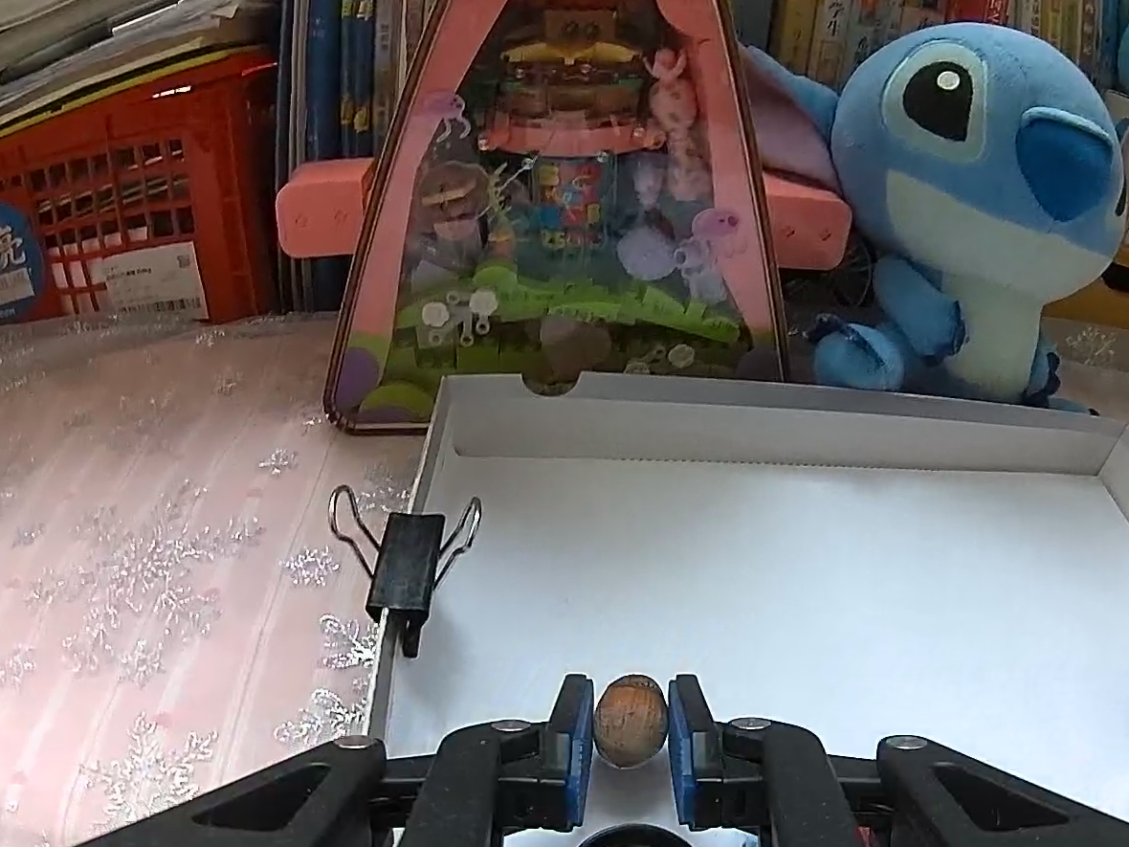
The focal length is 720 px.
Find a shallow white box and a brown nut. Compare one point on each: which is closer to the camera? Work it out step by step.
Shallow white box: pixel (832, 455), depth: about 26.9 cm
Brown nut: pixel (631, 720), depth: about 15.1 cm
Comparison: 15.1 < 26.9
Closer: brown nut
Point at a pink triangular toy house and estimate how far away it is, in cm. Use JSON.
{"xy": [564, 187], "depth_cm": 23.0}
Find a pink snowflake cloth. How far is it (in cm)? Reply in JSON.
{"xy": [115, 569], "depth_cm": 19.3}
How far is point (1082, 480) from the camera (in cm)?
28.7
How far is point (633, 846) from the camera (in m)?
0.150
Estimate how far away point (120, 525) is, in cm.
20.6
